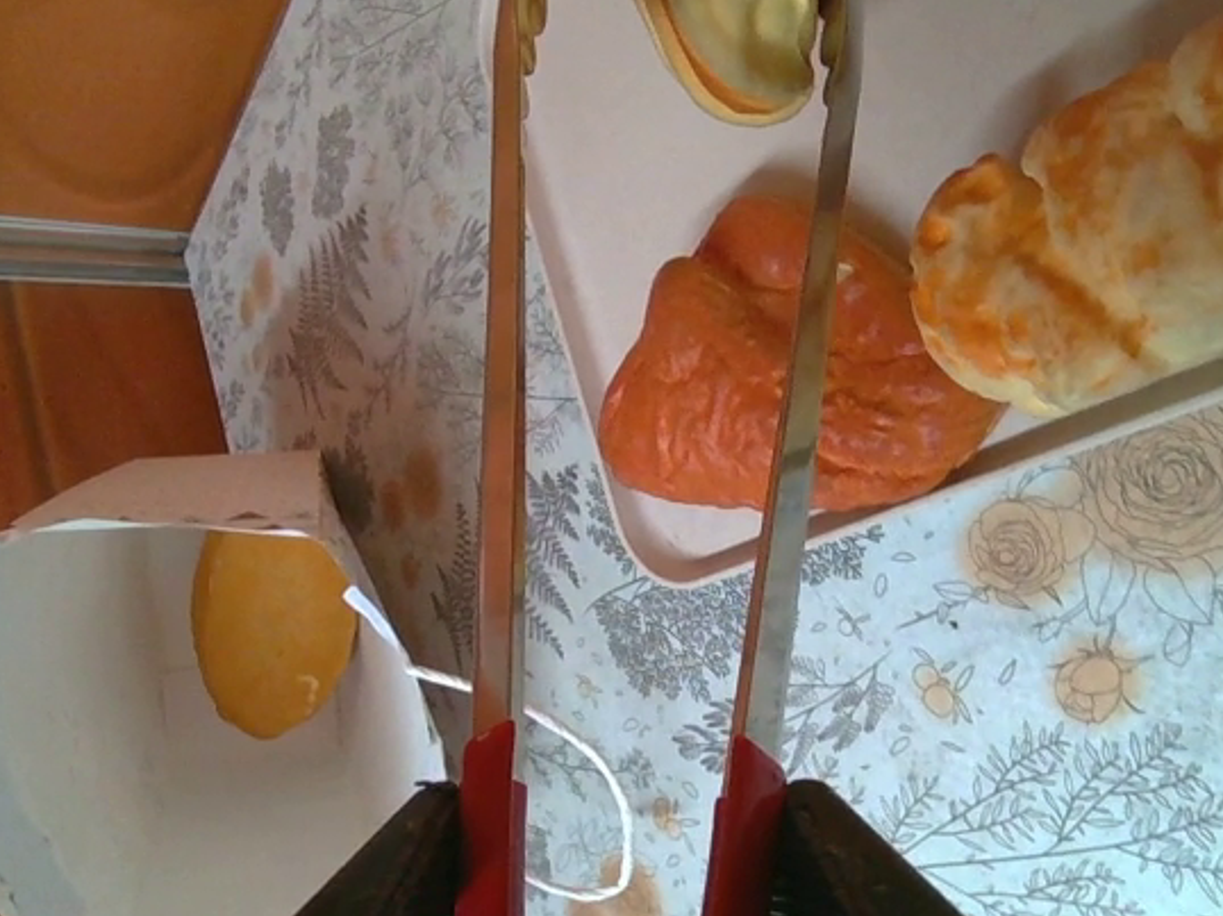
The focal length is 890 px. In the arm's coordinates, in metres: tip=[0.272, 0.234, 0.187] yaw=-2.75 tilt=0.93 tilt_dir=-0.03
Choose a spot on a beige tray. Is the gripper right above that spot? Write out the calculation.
Beige tray: at (971, 62)
Where the gripper would land: (622, 827)
Error right in the image ≈ -0.059 m (as if seen from straight overhead; perspective puts the point's pixel right of the landing spot)
Error up in the image ≈ 0.133 m
Image right, in the arm's axes = (cos(yaw), sin(yaw)) = (cos(-2.75), sin(-2.75)) = (-0.924, -0.382)
Image up, in the arm's axes = (-sin(yaw), cos(yaw)) = (0.382, -0.924)
Move = error right * image right + error up * image up = -0.059 * (-0.924, -0.382) + 0.133 * (0.382, -0.924) = (0.105, -0.100) m
Goal = tip + move = (0.272, 0.234) + (0.105, -0.100) = (0.377, 0.134) m
Length of the move = sqrt(0.105^2 + (-0.100)^2) = 0.145 m
Lined up (within 0.02 m)? 0.145 >= 0.02, so no
